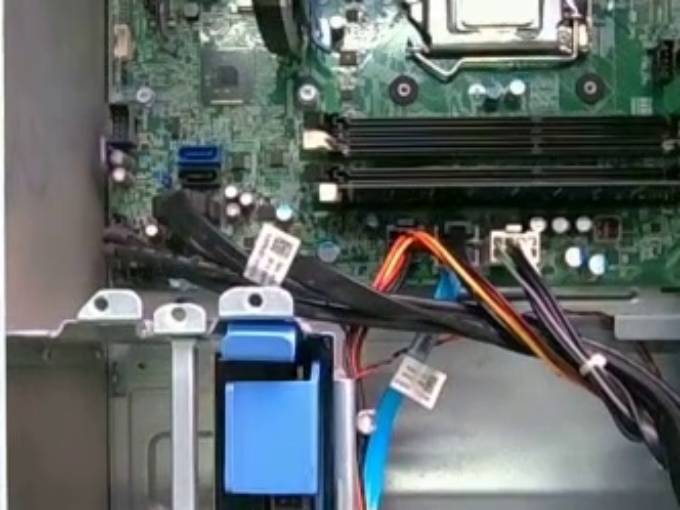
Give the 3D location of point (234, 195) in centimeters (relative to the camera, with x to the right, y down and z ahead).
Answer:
(-4.1, -2.2, 32.2)

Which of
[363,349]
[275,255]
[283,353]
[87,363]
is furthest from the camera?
[87,363]

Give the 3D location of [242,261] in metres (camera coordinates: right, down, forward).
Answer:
(-0.032, 0.002, 0.265)

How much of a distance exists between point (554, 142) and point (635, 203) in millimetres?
41

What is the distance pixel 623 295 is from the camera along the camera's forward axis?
0.334 m

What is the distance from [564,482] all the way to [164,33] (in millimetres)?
248

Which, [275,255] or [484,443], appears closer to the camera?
[275,255]

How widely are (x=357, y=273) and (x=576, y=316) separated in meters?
0.092

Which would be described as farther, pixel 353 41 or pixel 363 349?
pixel 353 41

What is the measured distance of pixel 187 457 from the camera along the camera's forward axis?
0.611 feet

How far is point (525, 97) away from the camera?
336 mm

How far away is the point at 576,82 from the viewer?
336 mm

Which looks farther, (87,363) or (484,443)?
(484,443)

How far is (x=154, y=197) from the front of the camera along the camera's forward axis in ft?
0.986

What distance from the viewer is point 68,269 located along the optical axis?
27.9cm

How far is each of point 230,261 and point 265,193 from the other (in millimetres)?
71

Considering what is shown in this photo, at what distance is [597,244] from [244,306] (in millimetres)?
189

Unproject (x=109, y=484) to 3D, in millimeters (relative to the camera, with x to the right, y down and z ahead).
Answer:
(-96, 96, 329)

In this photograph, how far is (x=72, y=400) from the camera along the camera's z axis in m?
0.291

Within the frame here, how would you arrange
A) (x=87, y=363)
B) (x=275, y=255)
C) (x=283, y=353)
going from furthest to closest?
(x=87, y=363) → (x=275, y=255) → (x=283, y=353)

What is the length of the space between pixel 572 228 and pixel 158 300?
6.67 inches

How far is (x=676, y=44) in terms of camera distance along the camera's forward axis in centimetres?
33.3

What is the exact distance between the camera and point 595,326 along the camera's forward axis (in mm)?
333
